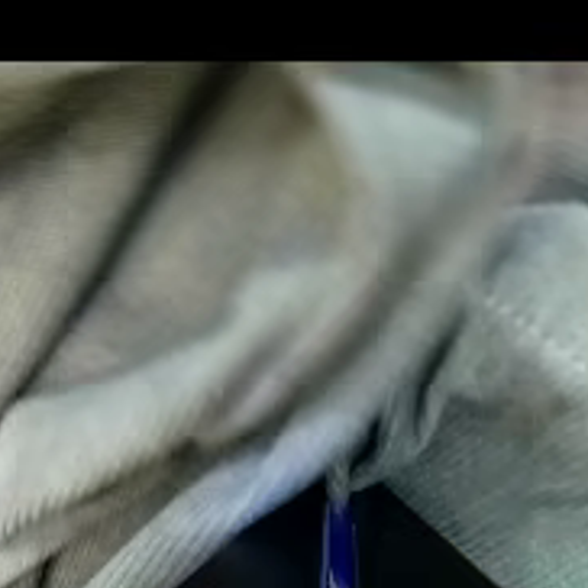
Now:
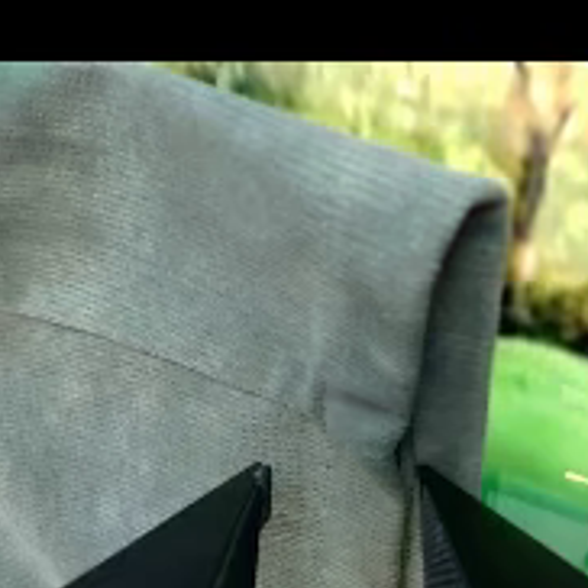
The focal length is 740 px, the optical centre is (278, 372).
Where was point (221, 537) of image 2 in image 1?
on the gripper
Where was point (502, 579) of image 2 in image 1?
on the gripper
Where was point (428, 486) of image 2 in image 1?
on the gripper
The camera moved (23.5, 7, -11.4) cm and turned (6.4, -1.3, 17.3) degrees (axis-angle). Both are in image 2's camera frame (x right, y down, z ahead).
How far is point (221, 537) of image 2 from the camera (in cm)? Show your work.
Match in image 1: it moves with the camera, so can't triangulate
Estimated depth ≈ 12.4 cm
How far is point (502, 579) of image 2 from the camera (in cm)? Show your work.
Match in image 1: it moves with the camera, so can't triangulate
Estimated depth ≈ 11.1 cm
